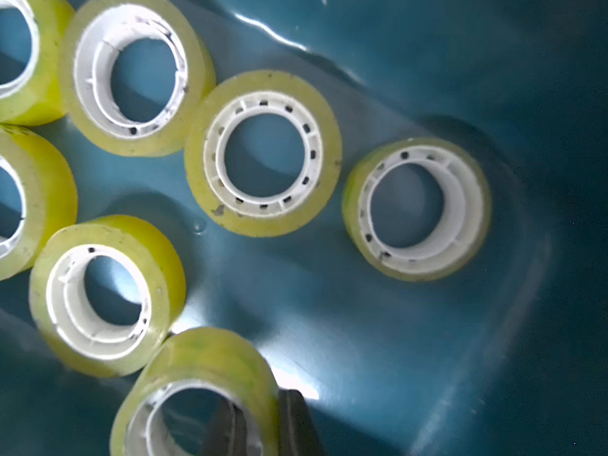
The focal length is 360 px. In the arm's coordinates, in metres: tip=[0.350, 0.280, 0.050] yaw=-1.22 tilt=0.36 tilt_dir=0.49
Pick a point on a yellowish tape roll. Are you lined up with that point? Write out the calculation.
Yellowish tape roll: at (127, 15)
Where the gripper would land: (270, 416)
Gap right in the image ≈ -0.045 m
Gap up in the image ≈ 0.104 m
Image right, in the arm's axes = (cos(yaw), sin(yaw)) = (cos(-1.22), sin(-1.22)) = (0.344, -0.939)
Image up, in the arm's axes = (-sin(yaw), cos(yaw)) = (0.939, 0.344)
Move = gap right · image right + gap up · image up = -0.045 · (0.344, -0.939) + 0.104 · (0.939, 0.344) = (0.082, 0.078) m
Target = tip + move = (0.350, 0.280) + (0.082, 0.078) = (0.432, 0.358) m
Distance to move = √(0.082² + 0.078²) = 0.113 m
Lined up (within 0.02 m)? 0.113 ≥ 0.02, so no
